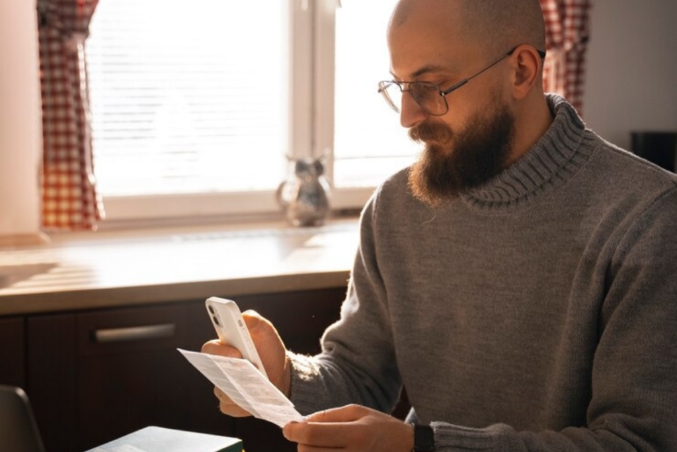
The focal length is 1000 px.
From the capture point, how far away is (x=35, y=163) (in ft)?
8.12

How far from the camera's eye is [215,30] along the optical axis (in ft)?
9.25

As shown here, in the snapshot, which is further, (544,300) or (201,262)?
(201,262)

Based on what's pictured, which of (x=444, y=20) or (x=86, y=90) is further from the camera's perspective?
(x=86, y=90)

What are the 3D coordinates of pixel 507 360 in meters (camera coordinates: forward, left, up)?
(1.55, -0.26, -0.21)

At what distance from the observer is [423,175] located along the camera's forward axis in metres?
1.58

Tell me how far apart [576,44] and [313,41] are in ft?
2.78

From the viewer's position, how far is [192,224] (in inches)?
112

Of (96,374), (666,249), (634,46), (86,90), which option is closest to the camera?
(666,249)

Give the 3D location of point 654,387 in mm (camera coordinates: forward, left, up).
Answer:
(1288, -409, -209)

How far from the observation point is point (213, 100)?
2.85m

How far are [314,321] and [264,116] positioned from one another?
35.2 inches

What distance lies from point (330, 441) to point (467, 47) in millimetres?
649

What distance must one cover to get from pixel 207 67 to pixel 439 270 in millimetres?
1404

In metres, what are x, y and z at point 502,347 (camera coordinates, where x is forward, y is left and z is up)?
(1.55, -0.26, -0.19)

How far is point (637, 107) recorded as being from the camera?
11.0ft

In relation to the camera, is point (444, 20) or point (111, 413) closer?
point (444, 20)

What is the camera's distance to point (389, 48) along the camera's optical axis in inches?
61.8

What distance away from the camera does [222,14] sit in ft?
9.28

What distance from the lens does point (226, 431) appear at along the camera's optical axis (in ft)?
7.16

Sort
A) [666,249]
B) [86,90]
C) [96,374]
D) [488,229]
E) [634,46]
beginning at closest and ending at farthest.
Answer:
[666,249] < [488,229] < [96,374] < [86,90] < [634,46]

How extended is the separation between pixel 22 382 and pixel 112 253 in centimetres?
51

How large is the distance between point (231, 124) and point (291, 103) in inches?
7.6
